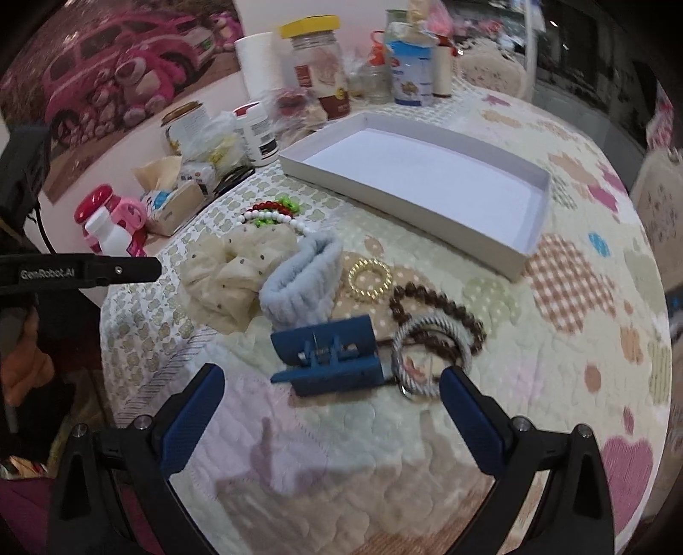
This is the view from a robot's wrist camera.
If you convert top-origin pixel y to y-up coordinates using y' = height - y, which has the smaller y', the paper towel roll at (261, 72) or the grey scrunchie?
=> the grey scrunchie
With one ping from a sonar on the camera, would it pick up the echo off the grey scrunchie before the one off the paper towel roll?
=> yes
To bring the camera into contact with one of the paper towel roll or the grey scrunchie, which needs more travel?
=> the paper towel roll
